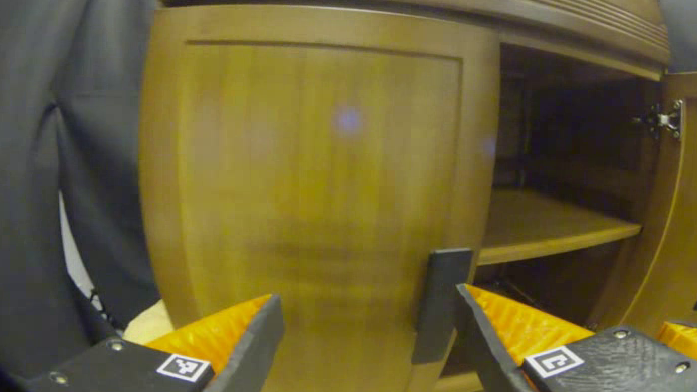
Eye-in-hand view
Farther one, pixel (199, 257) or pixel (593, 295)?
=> Pixel (593, 295).
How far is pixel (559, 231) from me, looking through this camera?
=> 339 mm.
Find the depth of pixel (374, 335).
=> 274 mm.
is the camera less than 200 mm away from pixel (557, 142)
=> No.
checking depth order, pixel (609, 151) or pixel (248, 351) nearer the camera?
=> Pixel (248, 351).
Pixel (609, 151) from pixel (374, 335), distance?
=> 430 mm.
